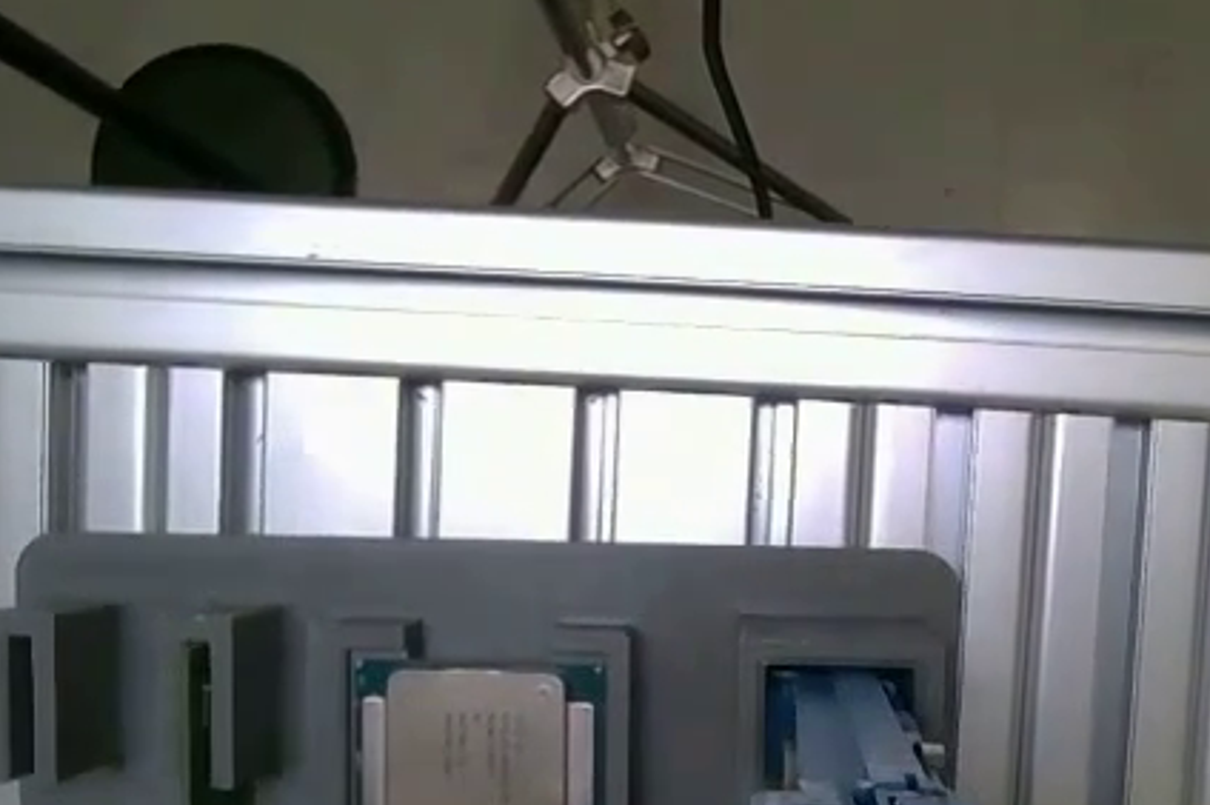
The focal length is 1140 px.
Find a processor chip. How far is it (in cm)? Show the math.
Position in the image: (472, 743)
Opposite edges: (386, 769), (566, 769)
Size in pixels = 566 - 386 = 180 px
Actual size ≈ 3.8 cm
Distance = focal length × actual size / size in pixels = 1140 × 3.8 / 180 = 24.1 cm
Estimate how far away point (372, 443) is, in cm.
25.2
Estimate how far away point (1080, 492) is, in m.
0.258
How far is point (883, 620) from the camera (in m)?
0.247
